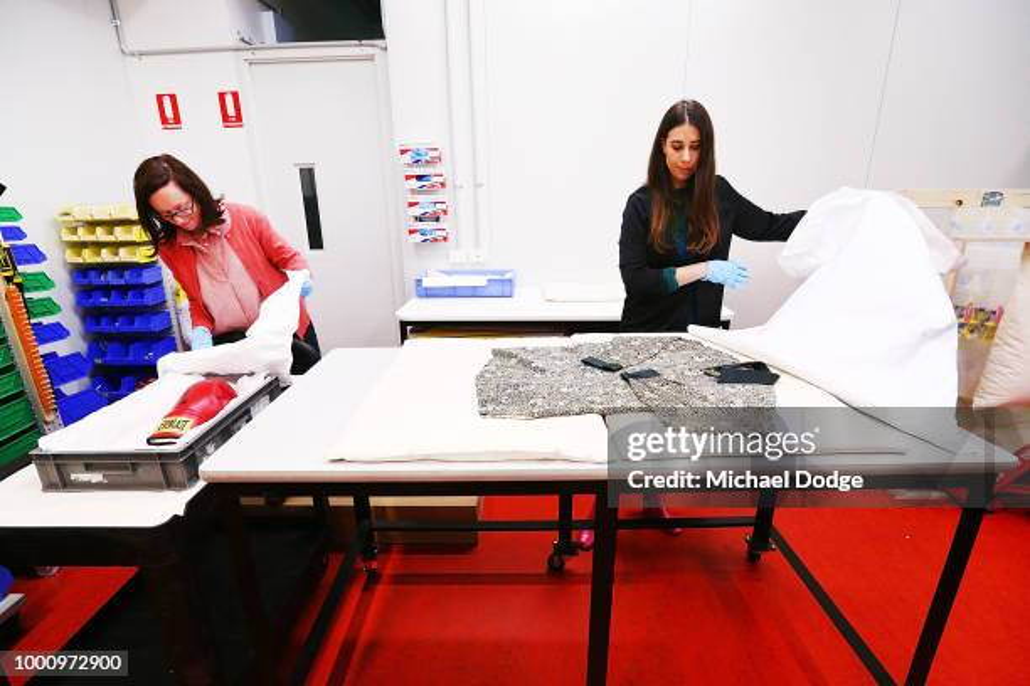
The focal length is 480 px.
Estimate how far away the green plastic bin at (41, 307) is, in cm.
223.1
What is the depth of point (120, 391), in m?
2.830
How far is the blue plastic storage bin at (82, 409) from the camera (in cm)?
242.2
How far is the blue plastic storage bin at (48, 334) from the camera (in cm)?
225.0
